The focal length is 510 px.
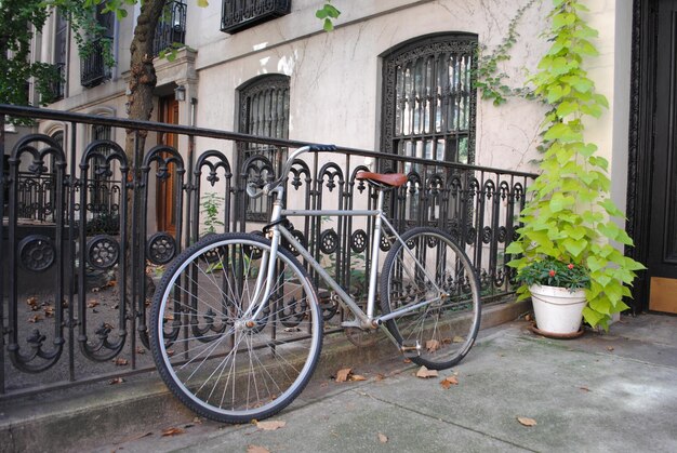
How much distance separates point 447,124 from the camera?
19.6 ft

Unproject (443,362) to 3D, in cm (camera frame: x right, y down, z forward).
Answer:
(66, 86, 322)

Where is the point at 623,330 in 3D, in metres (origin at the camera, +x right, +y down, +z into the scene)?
(2.38, 0.87, 4.28)

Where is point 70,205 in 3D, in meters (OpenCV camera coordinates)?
(-1.14, -0.09, 2.17)

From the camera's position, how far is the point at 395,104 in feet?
21.3

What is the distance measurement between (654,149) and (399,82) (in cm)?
298

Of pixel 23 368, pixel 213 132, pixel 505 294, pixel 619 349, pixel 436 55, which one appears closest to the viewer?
pixel 23 368

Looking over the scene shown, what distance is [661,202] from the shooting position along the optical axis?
467 centimetres

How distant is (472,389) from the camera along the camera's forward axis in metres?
2.89

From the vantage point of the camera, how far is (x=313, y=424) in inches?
94.2

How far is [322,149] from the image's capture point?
2707 mm

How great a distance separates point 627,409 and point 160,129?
2.70 meters

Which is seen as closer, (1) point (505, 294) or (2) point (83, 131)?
(1) point (505, 294)

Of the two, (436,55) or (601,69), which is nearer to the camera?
(601,69)

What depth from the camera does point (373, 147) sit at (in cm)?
657

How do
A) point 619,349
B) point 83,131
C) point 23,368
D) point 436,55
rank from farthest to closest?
point 83,131 > point 436,55 > point 619,349 > point 23,368

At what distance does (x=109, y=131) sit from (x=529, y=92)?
33.7ft

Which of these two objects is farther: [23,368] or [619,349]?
[619,349]

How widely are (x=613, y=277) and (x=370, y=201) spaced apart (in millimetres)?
1973

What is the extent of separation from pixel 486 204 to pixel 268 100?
4504mm

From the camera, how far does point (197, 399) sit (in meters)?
2.21

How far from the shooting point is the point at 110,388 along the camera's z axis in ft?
7.38

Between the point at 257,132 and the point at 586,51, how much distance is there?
5617 millimetres
